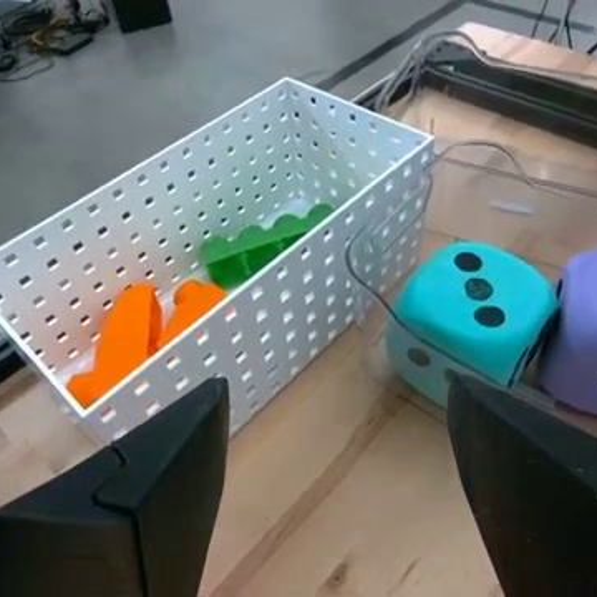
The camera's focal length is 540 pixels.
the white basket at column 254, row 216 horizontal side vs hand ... Left.
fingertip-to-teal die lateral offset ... 3.8 inches to the right.
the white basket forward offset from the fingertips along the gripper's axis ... 15.2 inches.
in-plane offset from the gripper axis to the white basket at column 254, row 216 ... 1.8 inches to the left and 1.4 inches down.
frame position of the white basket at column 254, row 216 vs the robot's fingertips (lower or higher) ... Higher.
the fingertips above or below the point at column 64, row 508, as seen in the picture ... Above.
